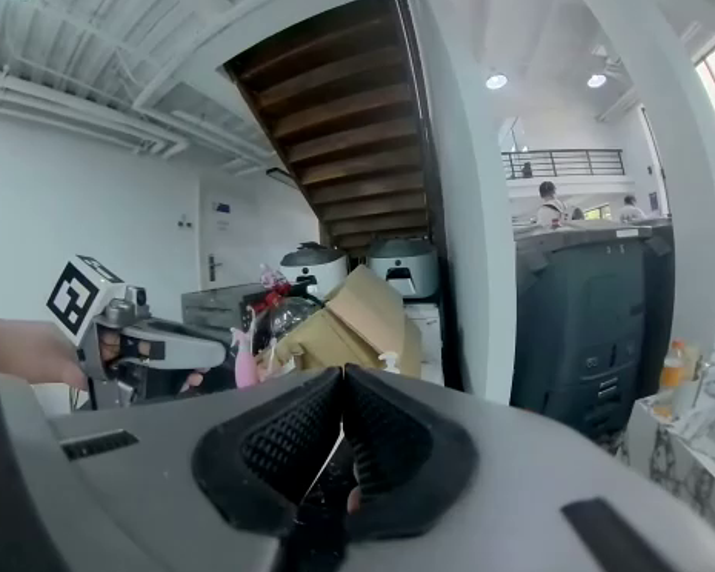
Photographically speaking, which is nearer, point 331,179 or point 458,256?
point 458,256

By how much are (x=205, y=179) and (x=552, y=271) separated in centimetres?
334.2

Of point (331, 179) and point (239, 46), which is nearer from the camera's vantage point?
point (239, 46)

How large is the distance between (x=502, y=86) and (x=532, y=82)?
2.629 ft

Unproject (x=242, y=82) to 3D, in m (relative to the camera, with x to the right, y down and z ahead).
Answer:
(-0.870, -1.503, 1.211)

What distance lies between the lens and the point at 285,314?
41.95 inches

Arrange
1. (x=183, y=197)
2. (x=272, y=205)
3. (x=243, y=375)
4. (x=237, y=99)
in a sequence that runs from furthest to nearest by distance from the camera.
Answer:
1. (x=272, y=205)
2. (x=183, y=197)
3. (x=237, y=99)
4. (x=243, y=375)

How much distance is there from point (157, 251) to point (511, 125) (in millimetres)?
7303

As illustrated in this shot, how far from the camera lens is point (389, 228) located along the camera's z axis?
2.56 meters

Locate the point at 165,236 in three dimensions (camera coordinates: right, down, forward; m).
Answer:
(-2.041, -0.465, 1.975)

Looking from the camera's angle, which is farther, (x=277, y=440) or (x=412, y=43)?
(x=412, y=43)

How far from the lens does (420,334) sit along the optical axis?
115.4cm

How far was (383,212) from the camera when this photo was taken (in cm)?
238.8

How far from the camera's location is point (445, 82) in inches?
33.61

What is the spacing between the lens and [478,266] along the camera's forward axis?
2.863 ft

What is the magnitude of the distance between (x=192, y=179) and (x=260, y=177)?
1187 millimetres

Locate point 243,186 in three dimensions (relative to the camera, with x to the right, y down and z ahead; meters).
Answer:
(-1.674, -1.416, 2.954)

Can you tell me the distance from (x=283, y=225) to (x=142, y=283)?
2181 mm

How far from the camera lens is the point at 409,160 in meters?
1.78

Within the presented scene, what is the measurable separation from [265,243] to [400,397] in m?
3.74

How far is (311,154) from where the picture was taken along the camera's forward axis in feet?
5.92

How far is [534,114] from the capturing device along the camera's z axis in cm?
396.5

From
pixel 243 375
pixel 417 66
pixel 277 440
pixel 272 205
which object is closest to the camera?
pixel 277 440
